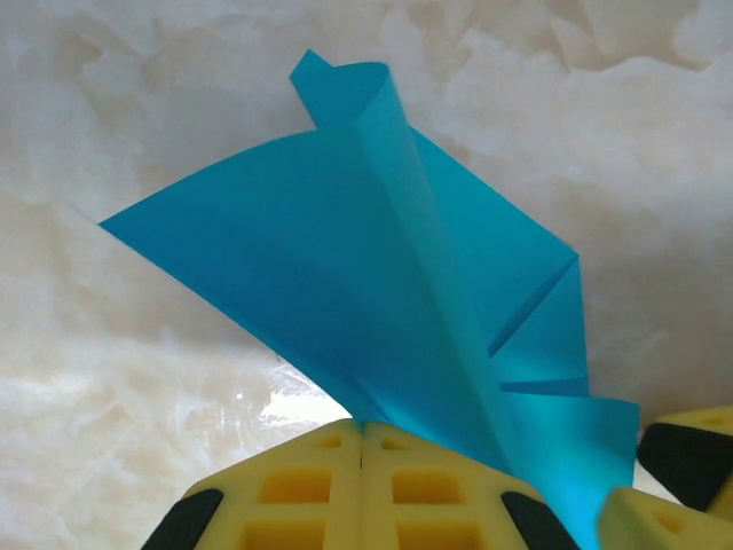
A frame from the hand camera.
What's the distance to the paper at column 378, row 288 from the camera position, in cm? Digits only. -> 12.1
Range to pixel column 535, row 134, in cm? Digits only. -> 12.4
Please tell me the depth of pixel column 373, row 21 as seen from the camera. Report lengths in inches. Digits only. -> 4.8
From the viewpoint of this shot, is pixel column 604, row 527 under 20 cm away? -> yep
